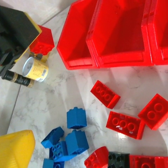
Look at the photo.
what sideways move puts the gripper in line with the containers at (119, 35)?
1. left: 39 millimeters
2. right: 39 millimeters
2.
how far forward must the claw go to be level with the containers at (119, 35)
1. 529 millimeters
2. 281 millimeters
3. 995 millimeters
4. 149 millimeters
2.
